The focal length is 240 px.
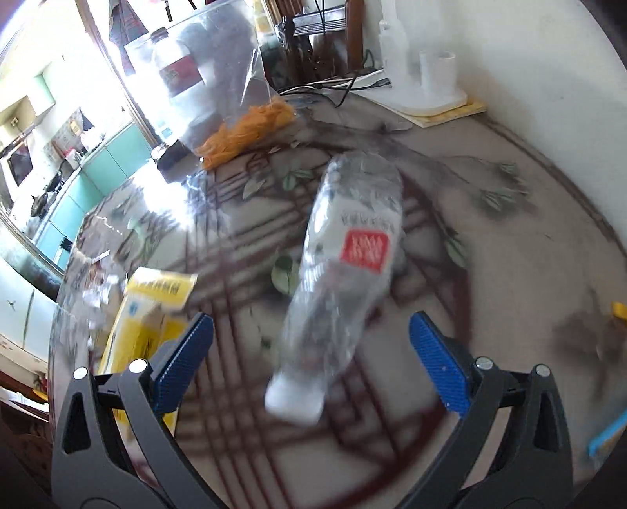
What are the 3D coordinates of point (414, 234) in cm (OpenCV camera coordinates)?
(8.2, -0.9, 18.1)

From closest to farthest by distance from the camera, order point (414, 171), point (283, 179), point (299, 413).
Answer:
1. point (299, 413)
2. point (414, 171)
3. point (283, 179)

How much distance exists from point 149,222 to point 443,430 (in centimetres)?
40.8

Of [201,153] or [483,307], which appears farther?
[201,153]

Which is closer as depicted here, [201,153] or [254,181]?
[254,181]

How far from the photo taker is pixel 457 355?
0.232 feet

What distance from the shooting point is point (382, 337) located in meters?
0.143

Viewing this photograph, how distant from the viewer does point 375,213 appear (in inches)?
5.28

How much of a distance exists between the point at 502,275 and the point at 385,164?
0.403 ft

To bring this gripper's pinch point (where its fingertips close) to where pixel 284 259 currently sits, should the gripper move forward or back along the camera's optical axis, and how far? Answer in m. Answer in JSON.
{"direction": "forward", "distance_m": 0.069}

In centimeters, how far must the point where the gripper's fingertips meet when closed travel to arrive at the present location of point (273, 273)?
7.3

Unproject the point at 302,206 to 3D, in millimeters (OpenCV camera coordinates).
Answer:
(-10, -37, 230)

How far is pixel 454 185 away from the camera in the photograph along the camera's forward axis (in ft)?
0.654

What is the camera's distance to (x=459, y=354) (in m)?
0.071

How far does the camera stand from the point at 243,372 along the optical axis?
149 millimetres

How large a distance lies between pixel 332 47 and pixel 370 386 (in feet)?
2.564

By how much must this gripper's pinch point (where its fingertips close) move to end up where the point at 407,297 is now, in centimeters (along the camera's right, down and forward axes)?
(6.4, -0.1, 2.5)

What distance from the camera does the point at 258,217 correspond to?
237 mm

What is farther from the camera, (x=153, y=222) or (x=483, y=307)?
(x=153, y=222)

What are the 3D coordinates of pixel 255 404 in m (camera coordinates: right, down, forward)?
(-0.038, 0.107, 0.134)

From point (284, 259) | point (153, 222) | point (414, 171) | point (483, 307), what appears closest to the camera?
point (483, 307)

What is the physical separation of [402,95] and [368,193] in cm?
27.9

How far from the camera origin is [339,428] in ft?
0.375

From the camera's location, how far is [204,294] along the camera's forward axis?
19.8 cm

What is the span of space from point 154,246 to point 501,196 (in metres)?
0.397

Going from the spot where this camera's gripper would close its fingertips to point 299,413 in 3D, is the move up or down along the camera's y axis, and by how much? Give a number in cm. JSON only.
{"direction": "down", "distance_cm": 5.5}

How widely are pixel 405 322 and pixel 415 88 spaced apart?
0.361 m
